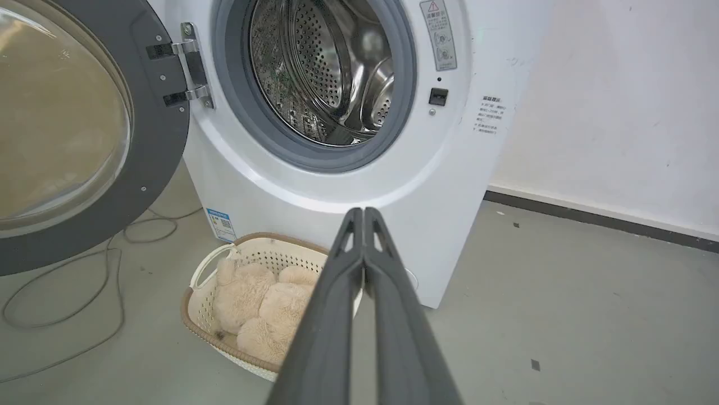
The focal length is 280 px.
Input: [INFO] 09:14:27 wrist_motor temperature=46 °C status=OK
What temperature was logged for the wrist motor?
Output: The wrist motor temperature was logged as 46 °C.
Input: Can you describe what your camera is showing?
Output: A front-loading washing machine stands open on a grey floor, with a basket holding a fluffy beige item in front of it and my gripper pointing toward it.
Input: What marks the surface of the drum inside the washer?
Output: It is dotted with many small holes.
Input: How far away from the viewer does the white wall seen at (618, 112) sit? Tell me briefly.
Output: 69.6 centimeters or so.
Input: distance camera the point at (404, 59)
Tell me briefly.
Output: 35.5 centimeters, roughly.
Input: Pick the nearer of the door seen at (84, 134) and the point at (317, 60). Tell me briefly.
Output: It looks like the door seen at (84, 134) is nearer.
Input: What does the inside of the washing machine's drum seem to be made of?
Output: Shiny metal
